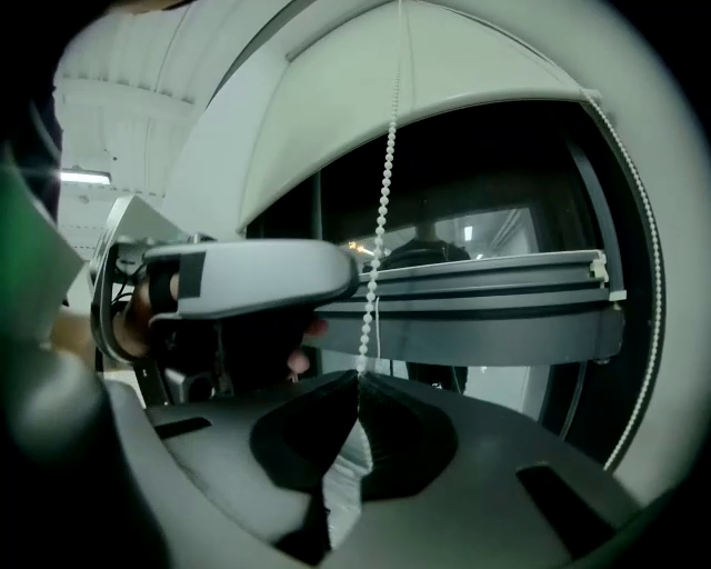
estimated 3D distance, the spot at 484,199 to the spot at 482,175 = 4.2 cm
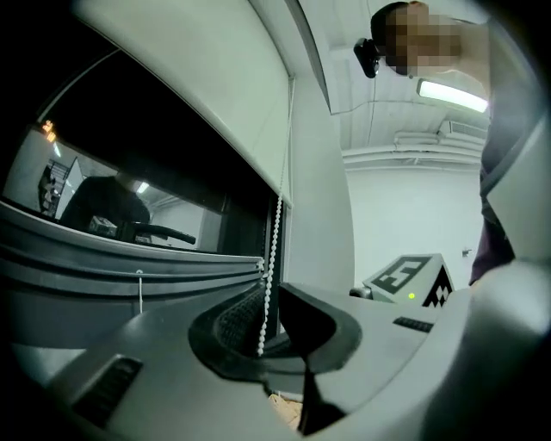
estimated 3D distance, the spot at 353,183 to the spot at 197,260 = 233.4 cm
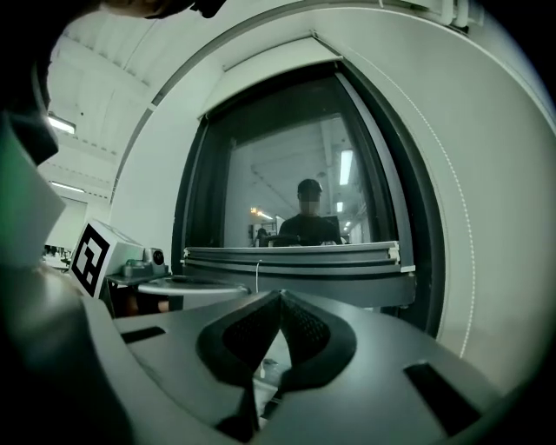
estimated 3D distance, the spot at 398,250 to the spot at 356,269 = 9.4 cm
